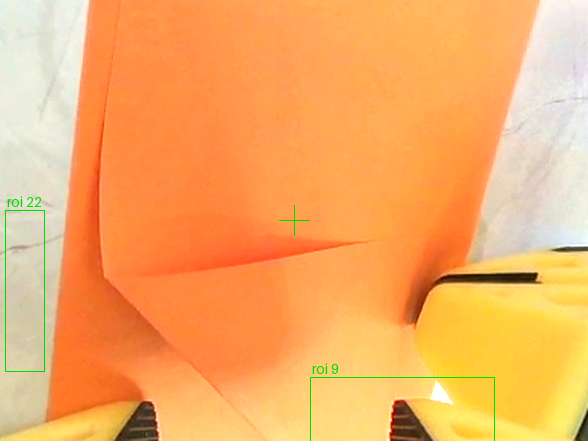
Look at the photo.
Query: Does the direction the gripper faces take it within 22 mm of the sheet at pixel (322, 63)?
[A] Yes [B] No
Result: B
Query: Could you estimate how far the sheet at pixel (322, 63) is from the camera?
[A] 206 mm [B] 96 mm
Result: B
